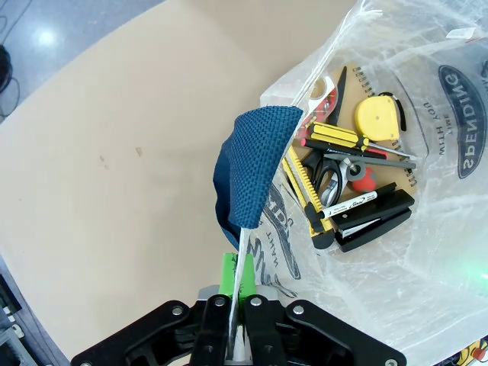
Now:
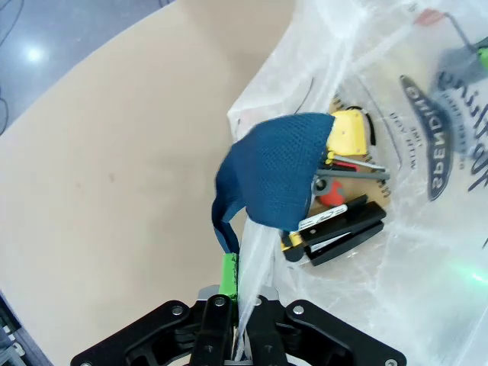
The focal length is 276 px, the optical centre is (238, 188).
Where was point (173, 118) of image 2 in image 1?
[207, 91]
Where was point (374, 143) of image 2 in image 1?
[405, 130]
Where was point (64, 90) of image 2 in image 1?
[91, 59]
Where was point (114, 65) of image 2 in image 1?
[147, 36]
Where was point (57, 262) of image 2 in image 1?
[73, 238]
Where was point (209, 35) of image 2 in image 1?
[245, 13]
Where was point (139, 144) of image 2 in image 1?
[170, 116]
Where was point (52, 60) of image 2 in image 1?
[66, 41]
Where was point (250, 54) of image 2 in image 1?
[286, 34]
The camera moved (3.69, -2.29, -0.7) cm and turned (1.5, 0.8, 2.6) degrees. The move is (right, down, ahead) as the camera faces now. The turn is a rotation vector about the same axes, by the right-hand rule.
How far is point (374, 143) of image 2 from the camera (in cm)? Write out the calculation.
Match in image 1: (405, 130)
Lens distortion: too large to triangulate
Depth ≈ 34.2 cm
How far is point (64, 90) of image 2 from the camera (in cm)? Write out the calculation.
Match in image 1: (91, 59)
Lens distortion: too large to triangulate
Depth ≈ 35.0 cm
